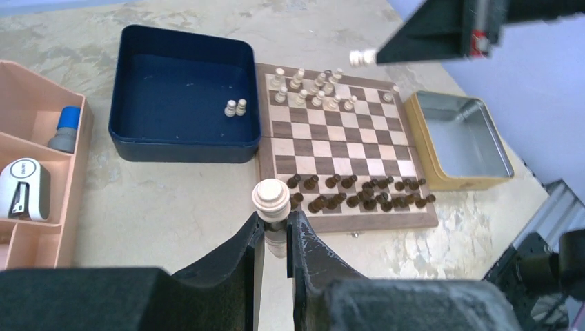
does the point at x=458, y=43 sit closer to the lens than the point at x=143, y=49 does
(yes/no)
Yes
the point at x=78, y=189 or the point at x=561, y=293 nearer to camera
The point at x=78, y=189
Tell me how far into the scene the point at x=451, y=96 sits, measured from the camera.
~59.0 cm
Could you tell me how far apart the point at x=217, y=173 and the point at x=561, y=293 really are?
~54.7 cm
how far is it the point at x=351, y=254 to the point at x=143, y=49
~43.8 cm
For this image, determine the depth of the point at x=217, y=173.
~41.8 cm
dist the point at x=458, y=43 to the point at x=78, y=189?
~42.0 cm
